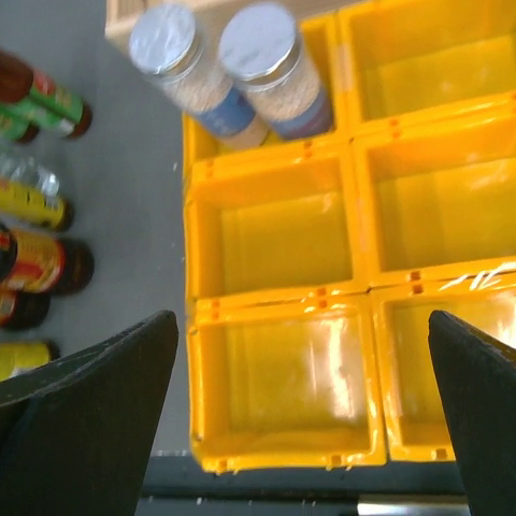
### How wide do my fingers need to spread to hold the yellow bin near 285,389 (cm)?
about 11.8 cm

